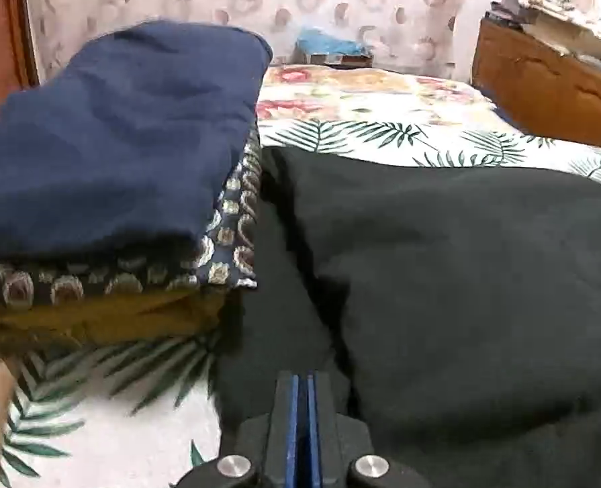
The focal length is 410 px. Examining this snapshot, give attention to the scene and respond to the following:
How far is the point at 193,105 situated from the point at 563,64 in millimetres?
1844

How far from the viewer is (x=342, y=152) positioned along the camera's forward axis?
343 millimetres

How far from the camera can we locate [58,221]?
0.141 metres

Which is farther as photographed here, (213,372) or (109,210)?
(213,372)

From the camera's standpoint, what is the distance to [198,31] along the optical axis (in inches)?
12.01

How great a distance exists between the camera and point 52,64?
168.1 centimetres

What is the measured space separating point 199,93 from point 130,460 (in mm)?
205

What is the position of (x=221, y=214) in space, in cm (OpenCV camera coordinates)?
(-3.4, -1.3, 17.5)

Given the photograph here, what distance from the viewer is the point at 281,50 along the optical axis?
1.913 m

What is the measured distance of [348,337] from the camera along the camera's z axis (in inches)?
6.79

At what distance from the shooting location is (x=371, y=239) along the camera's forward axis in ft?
0.725

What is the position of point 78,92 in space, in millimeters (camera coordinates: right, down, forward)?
(-146, -103, 234)

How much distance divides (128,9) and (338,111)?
1.290 metres

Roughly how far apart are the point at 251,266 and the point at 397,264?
8.4 centimetres

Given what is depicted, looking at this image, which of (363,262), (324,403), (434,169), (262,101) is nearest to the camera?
(324,403)

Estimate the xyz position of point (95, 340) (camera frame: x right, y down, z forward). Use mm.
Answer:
(-95, 43, 172)

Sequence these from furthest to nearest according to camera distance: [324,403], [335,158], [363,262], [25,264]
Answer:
1. [335,158]
2. [363,262]
3. [25,264]
4. [324,403]

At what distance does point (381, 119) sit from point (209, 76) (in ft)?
3.085

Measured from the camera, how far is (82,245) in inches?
5.41

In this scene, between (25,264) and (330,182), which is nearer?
(25,264)

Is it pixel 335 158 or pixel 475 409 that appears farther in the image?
pixel 335 158

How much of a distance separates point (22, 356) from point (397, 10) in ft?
7.154

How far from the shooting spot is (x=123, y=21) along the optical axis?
1.652 meters
